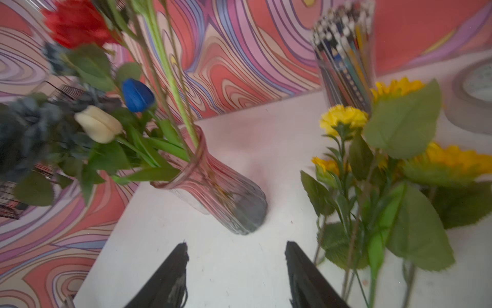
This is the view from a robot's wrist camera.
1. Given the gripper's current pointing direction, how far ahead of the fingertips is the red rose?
195 mm or so.
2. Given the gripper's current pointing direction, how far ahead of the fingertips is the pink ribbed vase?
175 mm or so.
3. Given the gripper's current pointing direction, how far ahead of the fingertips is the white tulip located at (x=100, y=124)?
147 mm or so.
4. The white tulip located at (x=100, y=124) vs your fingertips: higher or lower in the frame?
The white tulip located at (x=100, y=124) is higher in the frame.
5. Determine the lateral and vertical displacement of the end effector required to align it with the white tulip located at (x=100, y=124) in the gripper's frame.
It's 177 mm to the left and 21 mm up.
